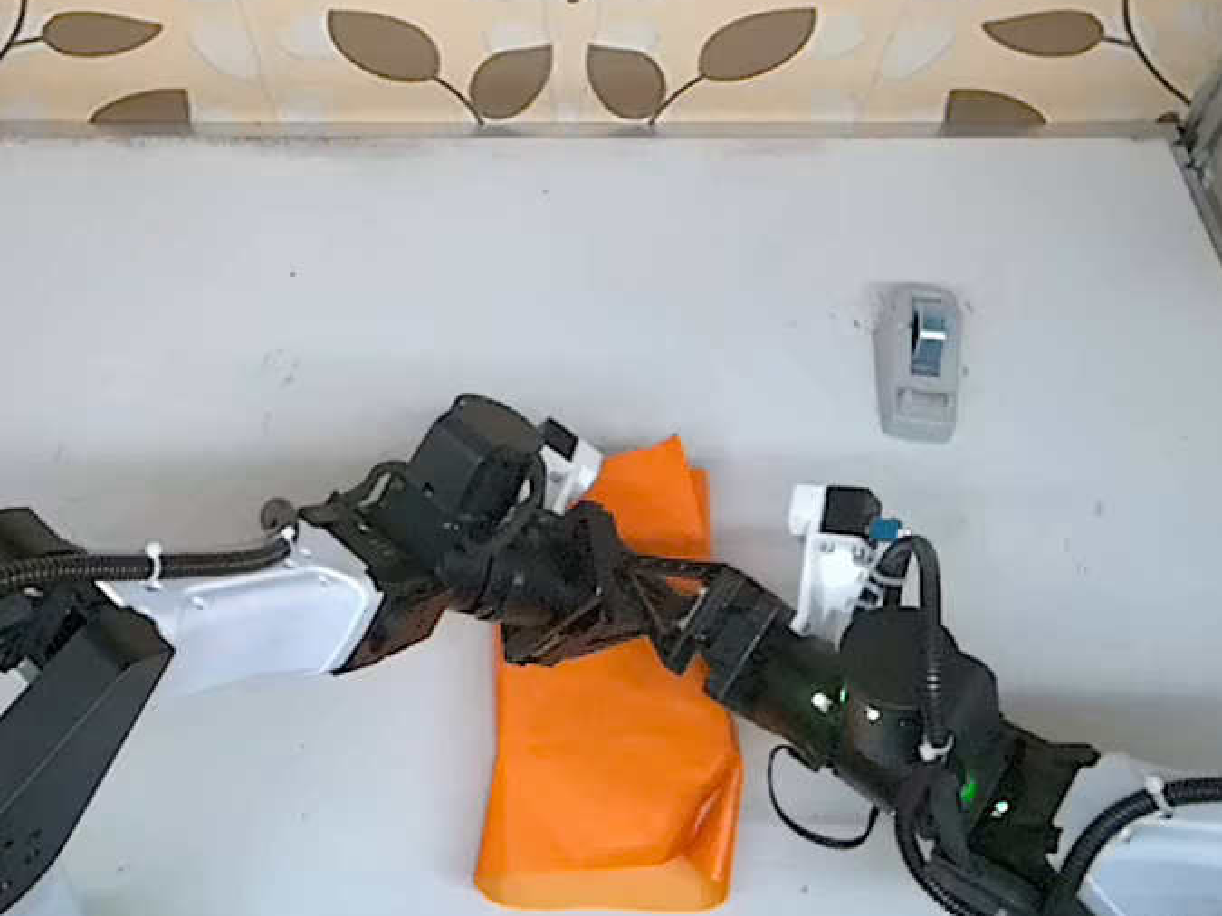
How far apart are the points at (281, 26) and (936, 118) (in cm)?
61.3
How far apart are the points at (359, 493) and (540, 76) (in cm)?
57.8
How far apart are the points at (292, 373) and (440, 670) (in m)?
0.29
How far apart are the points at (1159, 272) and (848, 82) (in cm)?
31.0
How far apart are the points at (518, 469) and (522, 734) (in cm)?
19.2
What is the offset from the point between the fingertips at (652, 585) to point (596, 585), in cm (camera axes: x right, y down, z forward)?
-4.0, -1.5, -6.4
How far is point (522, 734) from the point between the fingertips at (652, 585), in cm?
12.0
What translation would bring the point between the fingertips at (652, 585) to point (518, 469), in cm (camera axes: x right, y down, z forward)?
-8.5, -8.6, -9.6
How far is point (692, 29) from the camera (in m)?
1.17
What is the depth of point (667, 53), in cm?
119.8
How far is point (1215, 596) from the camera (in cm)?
94.2
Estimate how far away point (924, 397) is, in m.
1.00
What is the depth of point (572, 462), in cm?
85.7
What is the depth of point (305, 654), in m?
0.62
